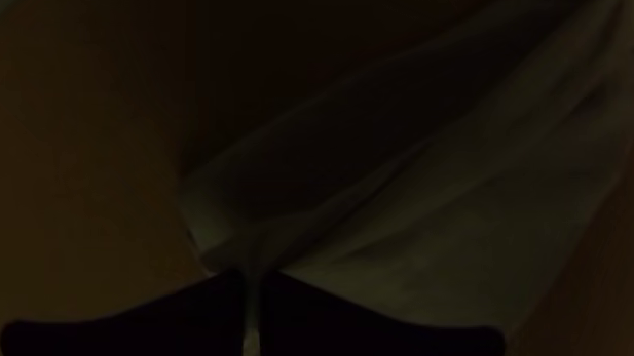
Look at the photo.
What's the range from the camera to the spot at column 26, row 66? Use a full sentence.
In this image, the depth of the spot at column 26, row 66 is roughly 16.2 cm.

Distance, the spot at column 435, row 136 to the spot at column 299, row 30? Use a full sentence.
The distance from the spot at column 435, row 136 to the spot at column 299, row 30 is 9.7 cm.

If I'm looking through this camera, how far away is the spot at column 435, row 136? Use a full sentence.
Looking through the camera, the spot at column 435, row 136 is about 16.4 cm away.

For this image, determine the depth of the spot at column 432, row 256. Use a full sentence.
The spot at column 432, row 256 lies at roughly 16.4 cm from the camera.

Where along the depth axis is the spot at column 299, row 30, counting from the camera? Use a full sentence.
The range from the camera to the spot at column 299, row 30 is 19.3 cm.

